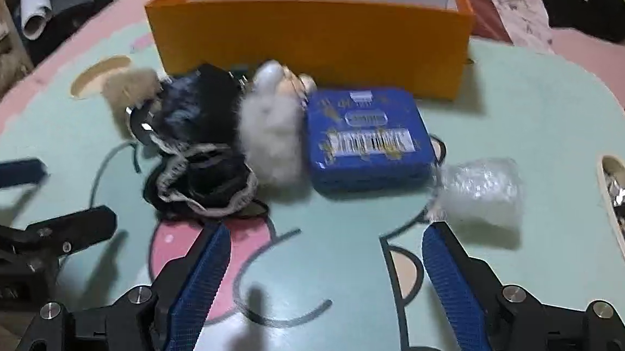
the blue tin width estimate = 6.5 cm
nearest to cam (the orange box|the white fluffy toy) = the white fluffy toy
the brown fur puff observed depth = 20.5 cm
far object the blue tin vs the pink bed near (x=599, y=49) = the pink bed
